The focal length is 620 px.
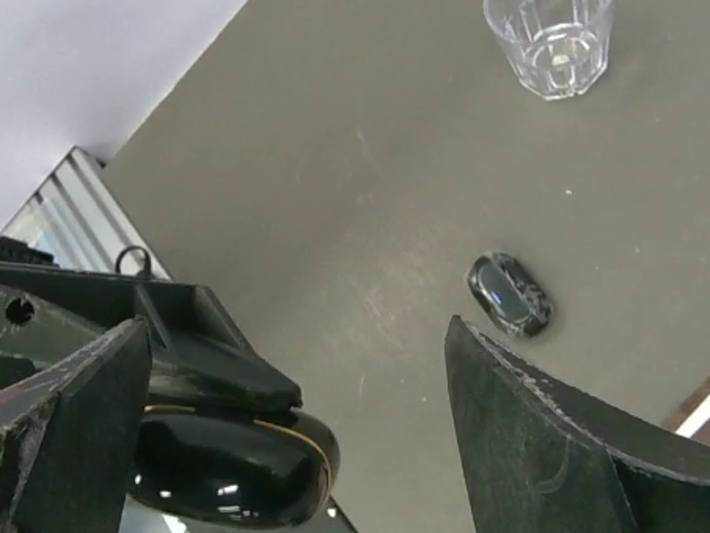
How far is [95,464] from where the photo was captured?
105mm

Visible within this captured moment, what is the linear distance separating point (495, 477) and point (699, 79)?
1.415ft

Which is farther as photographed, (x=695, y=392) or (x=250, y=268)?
(x=250, y=268)

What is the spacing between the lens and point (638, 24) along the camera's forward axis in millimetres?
473

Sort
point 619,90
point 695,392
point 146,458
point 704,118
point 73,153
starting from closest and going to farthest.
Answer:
point 146,458 < point 695,392 < point 704,118 < point 619,90 < point 73,153

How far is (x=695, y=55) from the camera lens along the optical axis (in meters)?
0.450

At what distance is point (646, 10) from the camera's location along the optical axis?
0.473 metres

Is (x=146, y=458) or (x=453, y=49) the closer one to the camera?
(x=146, y=458)

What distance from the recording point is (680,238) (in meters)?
0.422

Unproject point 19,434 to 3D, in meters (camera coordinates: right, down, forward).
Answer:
(-0.044, 0.022, 0.078)

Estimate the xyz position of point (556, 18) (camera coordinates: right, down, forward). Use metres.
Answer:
(0.153, -0.188, 0.469)

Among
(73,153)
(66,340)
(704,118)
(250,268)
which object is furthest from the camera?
(73,153)

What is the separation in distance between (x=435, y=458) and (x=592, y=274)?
17.0 centimetres

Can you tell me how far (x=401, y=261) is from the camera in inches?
19.58

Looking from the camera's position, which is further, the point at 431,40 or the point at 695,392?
the point at 431,40

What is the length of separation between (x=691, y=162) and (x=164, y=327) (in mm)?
392

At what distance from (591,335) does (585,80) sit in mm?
189

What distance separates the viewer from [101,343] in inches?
4.74

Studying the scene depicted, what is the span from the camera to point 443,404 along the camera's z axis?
0.454 meters

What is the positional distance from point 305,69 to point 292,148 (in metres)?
0.084

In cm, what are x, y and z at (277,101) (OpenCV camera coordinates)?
(-7.6, -16.1, 59.5)

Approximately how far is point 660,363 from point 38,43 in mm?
616

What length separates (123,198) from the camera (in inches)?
25.34
